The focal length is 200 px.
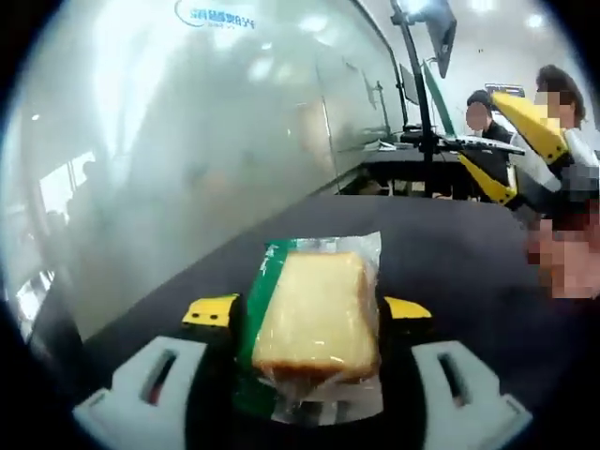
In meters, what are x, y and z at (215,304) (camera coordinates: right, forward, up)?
(-0.049, 0.092, -0.047)

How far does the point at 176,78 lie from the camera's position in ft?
0.780

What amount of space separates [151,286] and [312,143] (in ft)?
1.924

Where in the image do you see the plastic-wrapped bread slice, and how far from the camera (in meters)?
(317, 319), 0.088 meters

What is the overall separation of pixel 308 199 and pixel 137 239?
1.385 feet

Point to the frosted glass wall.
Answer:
(187,141)

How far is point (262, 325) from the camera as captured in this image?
0.089 metres

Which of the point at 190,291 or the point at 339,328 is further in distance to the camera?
the point at 190,291

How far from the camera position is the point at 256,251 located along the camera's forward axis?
329mm

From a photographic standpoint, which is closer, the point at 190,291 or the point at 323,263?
the point at 323,263

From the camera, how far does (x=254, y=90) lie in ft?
1.295

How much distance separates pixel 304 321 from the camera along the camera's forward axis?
0.288ft

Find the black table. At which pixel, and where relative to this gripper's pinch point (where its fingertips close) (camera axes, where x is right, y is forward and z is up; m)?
(450, 253), offset (0.197, 0.086, 0.002)

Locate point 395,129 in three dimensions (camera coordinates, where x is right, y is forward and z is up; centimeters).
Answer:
(81.3, 154.0, 79.2)

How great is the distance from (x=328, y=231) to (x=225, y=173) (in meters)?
0.234

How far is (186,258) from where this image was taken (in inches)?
12.46

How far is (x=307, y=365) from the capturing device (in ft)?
0.225

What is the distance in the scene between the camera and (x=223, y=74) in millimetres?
316

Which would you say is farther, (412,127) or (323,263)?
(412,127)

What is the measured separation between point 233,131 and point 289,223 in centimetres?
23.0
